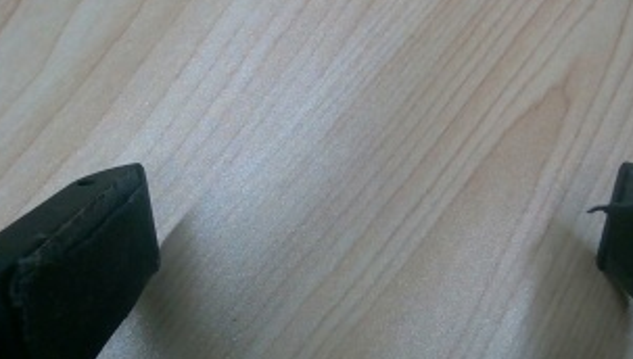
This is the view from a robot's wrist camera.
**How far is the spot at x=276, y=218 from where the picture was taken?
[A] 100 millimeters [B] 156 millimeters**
A

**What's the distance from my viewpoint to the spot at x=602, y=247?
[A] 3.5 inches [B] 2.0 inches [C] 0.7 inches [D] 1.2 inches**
A

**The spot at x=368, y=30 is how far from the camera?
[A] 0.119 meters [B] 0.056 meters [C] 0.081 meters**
A

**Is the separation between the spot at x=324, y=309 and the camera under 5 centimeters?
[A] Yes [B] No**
B

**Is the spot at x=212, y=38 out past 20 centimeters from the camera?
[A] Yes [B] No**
B

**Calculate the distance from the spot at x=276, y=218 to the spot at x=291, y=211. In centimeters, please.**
0.3 centimeters

